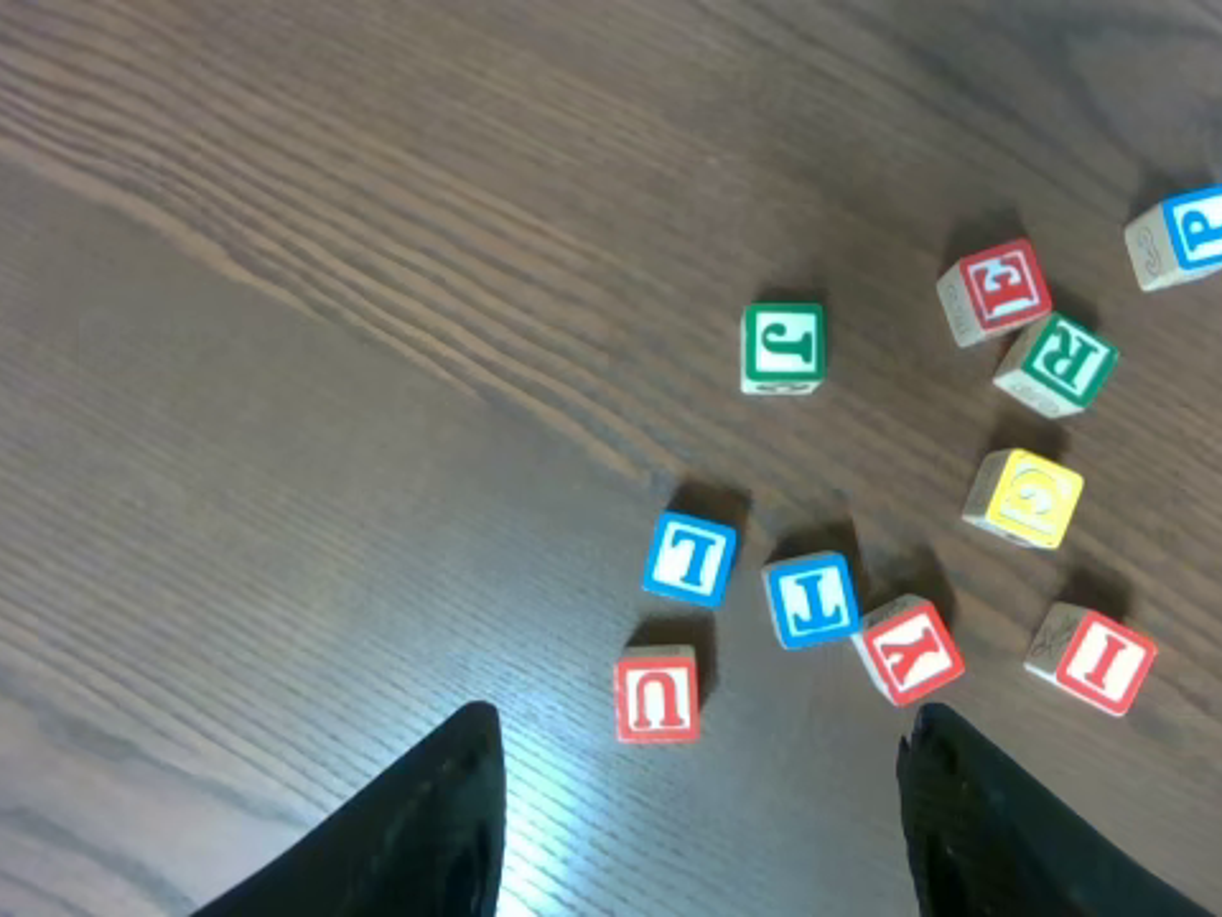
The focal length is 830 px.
After mirroring the image horizontally, which of the two has the larger x coordinate, the blue block at column 693, row 546 or the cube at column 1190, row 233? -> the blue block
If the blue block at column 693, row 546 stays put and the cube at column 1190, row 233 is nudged so they touch, which way is the cube at column 1190, row 233 nudged, left or right, as the camera sees it? -> left
